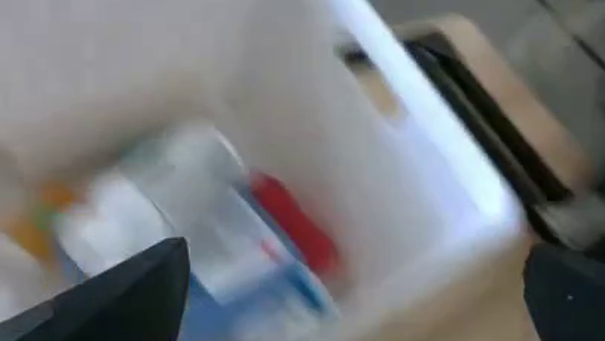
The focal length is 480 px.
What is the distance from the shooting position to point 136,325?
0.081 m

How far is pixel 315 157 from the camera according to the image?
1.539 feet

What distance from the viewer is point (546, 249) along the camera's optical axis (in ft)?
0.318

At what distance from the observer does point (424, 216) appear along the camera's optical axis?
0.371 metres

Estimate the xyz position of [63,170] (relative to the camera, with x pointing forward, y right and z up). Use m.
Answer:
(0.438, -0.216, 0.000)

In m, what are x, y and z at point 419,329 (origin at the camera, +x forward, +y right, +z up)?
(0.496, 0.123, -0.166)

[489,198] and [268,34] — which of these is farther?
[268,34]

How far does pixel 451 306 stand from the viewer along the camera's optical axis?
52.5 centimetres

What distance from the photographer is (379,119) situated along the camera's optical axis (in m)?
0.382

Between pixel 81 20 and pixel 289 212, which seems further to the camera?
pixel 289 212

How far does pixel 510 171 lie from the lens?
2.073 feet

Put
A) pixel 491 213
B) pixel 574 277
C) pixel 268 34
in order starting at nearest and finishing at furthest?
1. pixel 574 277
2. pixel 491 213
3. pixel 268 34

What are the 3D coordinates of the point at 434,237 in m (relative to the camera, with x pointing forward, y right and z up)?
(0.369, 0.102, -0.052)

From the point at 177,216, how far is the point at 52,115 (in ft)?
0.434

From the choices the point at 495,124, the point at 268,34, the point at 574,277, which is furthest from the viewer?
the point at 495,124

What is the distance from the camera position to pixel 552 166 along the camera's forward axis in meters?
0.646

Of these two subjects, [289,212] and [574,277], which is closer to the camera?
[574,277]

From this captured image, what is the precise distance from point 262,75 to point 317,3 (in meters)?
0.115

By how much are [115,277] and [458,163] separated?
0.933 feet

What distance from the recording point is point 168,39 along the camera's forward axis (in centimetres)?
40.7

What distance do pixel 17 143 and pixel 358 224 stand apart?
301 millimetres

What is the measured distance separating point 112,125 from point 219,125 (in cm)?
11.2

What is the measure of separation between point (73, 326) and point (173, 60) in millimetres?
388
